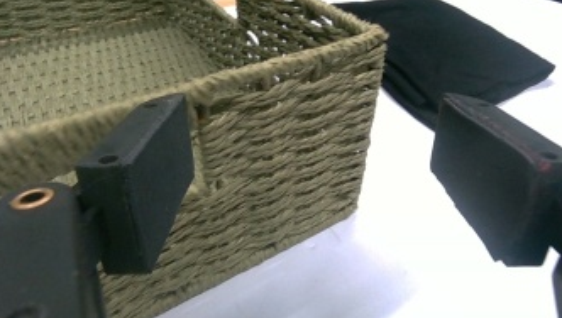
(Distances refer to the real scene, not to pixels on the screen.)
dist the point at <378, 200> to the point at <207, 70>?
As the crow flies, the point at <378, 200> to the point at <207, 70> is 213 mm.
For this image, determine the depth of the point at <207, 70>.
Relative to the camera, the point at <207, 70> sits at a depth of 356 mm.
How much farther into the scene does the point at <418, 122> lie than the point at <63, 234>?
Taking the point at <63, 234> as the reference, the point at <418, 122> is farther away by 237 mm.
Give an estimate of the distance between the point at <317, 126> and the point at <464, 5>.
As the crow flies, the point at <317, 126> to the point at <464, 5> is 477 mm.
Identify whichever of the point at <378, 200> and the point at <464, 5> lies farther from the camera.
Looking at the point at <378, 200> and the point at <464, 5>, the one further back is the point at <464, 5>.
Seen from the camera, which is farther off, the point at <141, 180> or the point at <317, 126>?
Seen from the camera, of the point at <141, 180> and the point at <317, 126> the further one is the point at <317, 126>.
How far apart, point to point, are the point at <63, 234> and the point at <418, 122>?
Taking depth into account, the point at <63, 234> and the point at <418, 122> are 285 mm apart.
